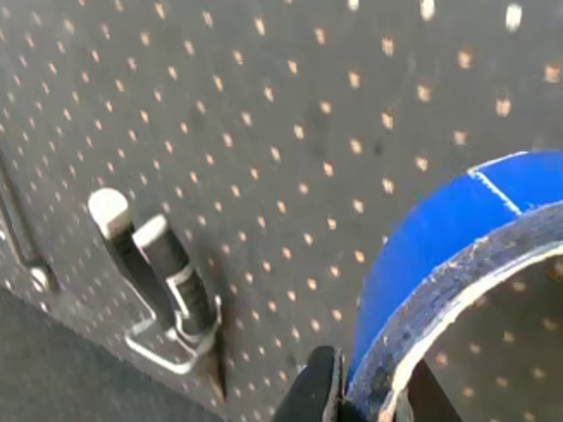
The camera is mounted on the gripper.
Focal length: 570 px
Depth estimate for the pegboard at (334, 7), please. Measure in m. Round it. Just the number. 0.19
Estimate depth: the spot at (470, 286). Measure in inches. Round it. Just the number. 3
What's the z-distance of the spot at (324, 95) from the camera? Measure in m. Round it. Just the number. 0.20
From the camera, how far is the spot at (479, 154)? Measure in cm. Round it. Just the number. 18
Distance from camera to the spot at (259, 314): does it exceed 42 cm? No.
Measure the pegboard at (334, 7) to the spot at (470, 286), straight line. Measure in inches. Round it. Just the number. 5
